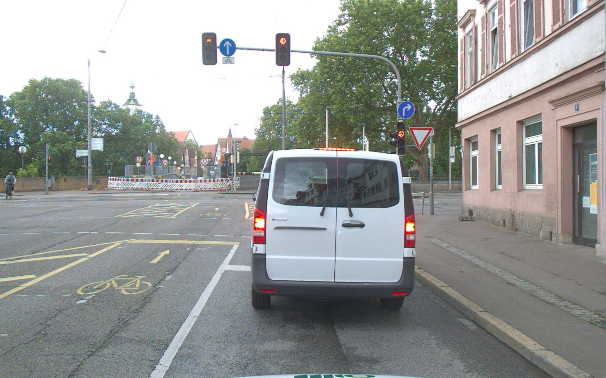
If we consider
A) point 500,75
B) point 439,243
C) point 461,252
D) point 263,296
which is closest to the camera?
point 263,296

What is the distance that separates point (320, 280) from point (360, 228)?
2.26 ft

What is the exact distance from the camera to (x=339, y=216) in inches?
214

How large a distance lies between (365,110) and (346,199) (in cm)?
3725

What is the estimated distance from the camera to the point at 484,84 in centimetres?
1670

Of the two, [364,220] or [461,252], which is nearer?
[364,220]

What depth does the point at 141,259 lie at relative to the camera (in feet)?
30.9

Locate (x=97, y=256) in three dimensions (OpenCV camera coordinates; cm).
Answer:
(-404, 129, 977)

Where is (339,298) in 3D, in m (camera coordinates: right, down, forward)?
(0.34, 1.14, 5.45)

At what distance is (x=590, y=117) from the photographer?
10323mm

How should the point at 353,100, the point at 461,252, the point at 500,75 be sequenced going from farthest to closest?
the point at 353,100
the point at 500,75
the point at 461,252

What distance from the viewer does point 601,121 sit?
9.90 m

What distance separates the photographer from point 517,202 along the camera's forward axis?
46.6 feet

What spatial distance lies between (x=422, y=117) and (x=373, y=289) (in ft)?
150

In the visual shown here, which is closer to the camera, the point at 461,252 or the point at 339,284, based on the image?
the point at 339,284

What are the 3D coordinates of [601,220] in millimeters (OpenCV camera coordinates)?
(5667, 646, 9838)

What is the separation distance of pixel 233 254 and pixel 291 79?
36.7 meters

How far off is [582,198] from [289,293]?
855 centimetres

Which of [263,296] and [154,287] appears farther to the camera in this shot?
[154,287]

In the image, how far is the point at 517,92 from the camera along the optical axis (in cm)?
1409

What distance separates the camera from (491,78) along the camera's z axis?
15929 millimetres

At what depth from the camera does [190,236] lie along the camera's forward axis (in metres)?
13.1

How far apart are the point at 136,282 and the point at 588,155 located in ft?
32.4
